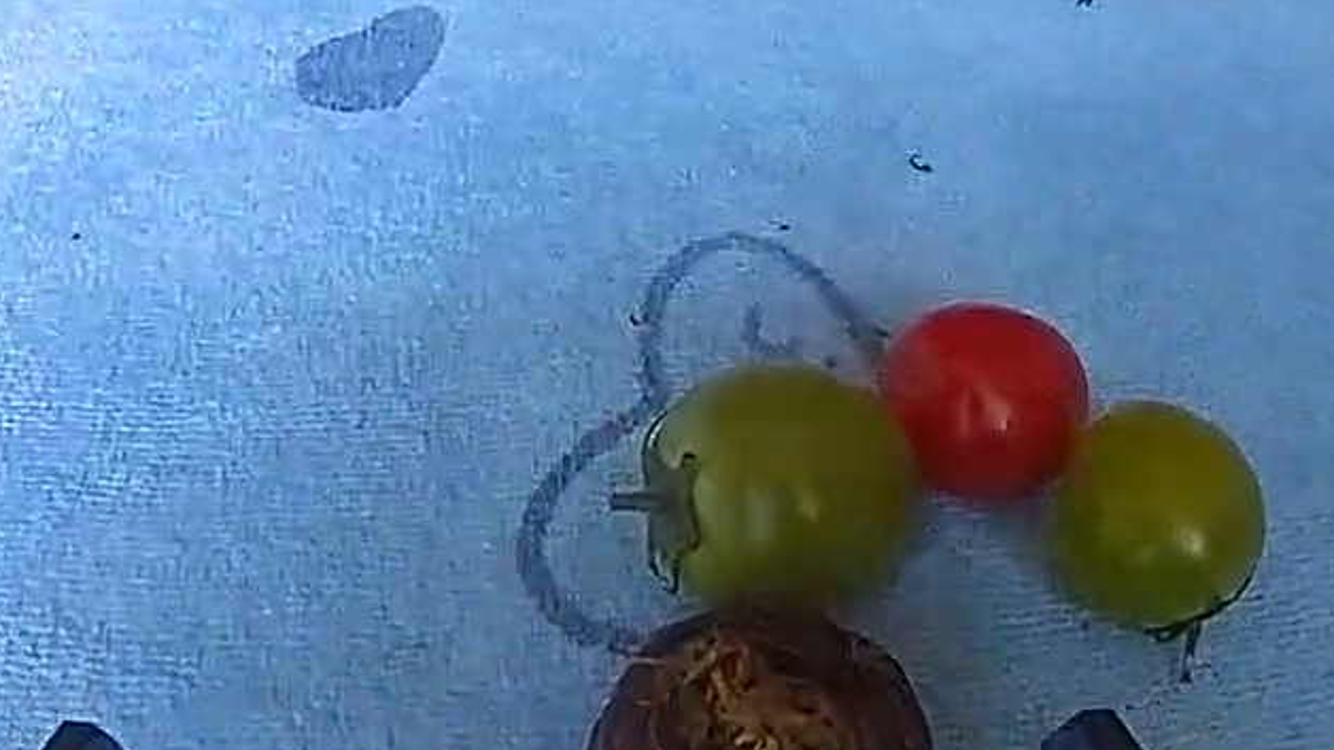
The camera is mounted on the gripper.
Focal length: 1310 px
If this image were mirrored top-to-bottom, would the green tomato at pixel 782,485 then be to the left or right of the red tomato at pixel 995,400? Left.
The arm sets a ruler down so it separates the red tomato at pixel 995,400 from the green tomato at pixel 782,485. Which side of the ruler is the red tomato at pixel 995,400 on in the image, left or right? Right.
